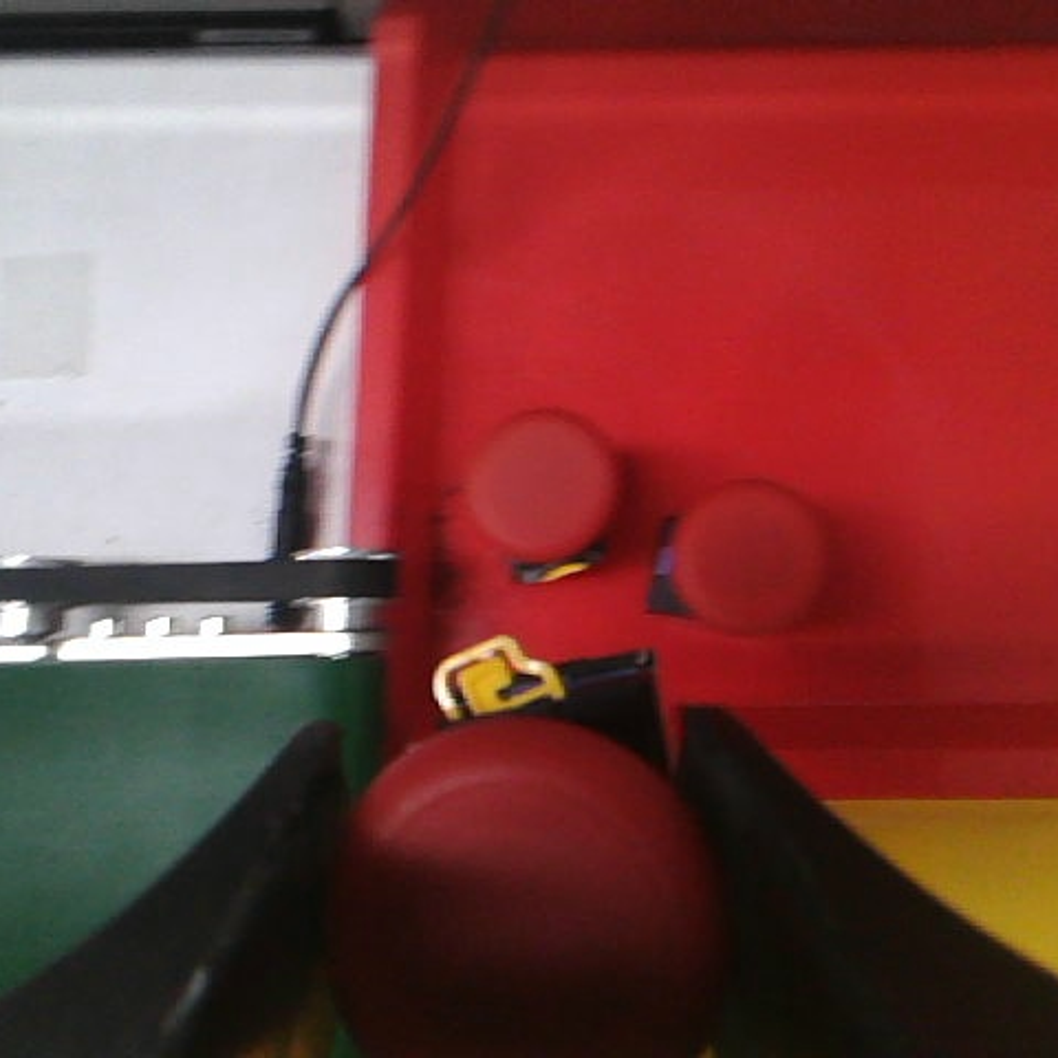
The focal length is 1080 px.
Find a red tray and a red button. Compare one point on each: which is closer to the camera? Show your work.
Red tray: at (1039, 263), depth: about 34.5 cm
Red button: at (530, 913), depth: about 9.1 cm
Compare the depths: 9.1 < 34.5
Closer to the camera: red button
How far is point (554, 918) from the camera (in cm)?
9.0
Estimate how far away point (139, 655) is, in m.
0.269
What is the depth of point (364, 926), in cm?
9.3
